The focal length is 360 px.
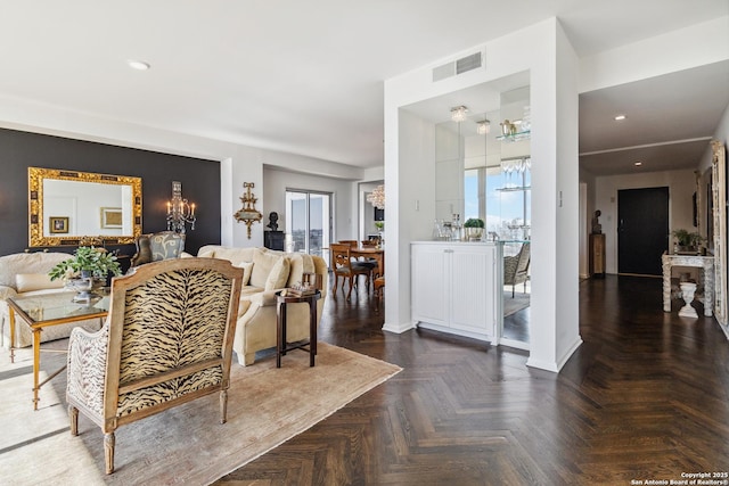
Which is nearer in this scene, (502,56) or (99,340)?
(99,340)

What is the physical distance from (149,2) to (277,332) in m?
2.57

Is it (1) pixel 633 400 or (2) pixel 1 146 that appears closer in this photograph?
(1) pixel 633 400

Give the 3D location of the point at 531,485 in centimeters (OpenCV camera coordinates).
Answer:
(72, 105, 158)

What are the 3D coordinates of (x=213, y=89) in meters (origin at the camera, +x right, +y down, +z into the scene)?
(-1.72, -1.75, 4.14)

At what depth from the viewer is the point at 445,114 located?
4102mm

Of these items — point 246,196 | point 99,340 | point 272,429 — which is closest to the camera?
point 99,340

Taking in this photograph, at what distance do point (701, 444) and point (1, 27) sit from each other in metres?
5.39

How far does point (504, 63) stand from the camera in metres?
3.08

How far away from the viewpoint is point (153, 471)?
168 centimetres

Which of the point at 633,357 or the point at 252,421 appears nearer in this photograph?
the point at 252,421

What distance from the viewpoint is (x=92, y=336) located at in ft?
5.74

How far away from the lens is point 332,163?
8688mm

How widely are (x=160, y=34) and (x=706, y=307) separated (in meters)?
6.57

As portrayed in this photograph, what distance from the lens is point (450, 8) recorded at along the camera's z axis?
2654 millimetres

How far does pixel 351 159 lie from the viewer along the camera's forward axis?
27.5ft

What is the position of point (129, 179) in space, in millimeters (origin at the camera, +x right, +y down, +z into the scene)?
(-3664, -994, 5664)

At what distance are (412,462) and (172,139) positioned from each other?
590cm

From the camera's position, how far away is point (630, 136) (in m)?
5.24

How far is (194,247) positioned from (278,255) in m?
3.08

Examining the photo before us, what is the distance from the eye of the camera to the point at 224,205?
6781 millimetres

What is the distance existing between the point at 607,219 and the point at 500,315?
7.12 metres

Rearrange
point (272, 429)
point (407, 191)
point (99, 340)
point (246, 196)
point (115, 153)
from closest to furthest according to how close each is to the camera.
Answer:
1. point (99, 340)
2. point (272, 429)
3. point (407, 191)
4. point (115, 153)
5. point (246, 196)
